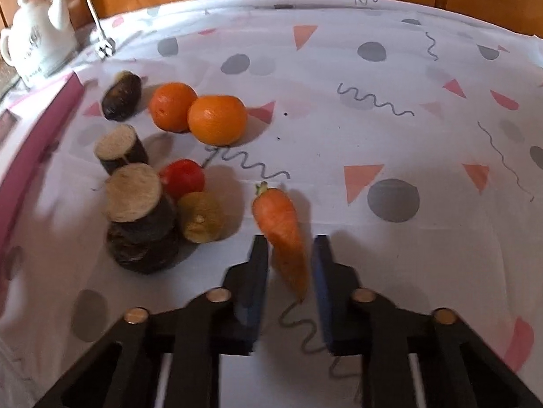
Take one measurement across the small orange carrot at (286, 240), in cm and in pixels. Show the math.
Actual size ≈ 5.7 cm
Edge pixels: (264, 188), (307, 291)
Size in pixels = √((307 − 264)² + (291 − 188)²) = 112 px
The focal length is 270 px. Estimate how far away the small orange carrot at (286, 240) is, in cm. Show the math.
Depth = focal length × actual size / size in pixels = 270 × 5.7 / 112 = 13.7 cm
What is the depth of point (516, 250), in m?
0.117
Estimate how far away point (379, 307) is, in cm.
7.1
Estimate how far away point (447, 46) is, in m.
0.229
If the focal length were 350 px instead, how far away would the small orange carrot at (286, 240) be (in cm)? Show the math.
Depth = focal length × actual size / size in pixels = 350 × 5.7 / 112 = 17.8 cm
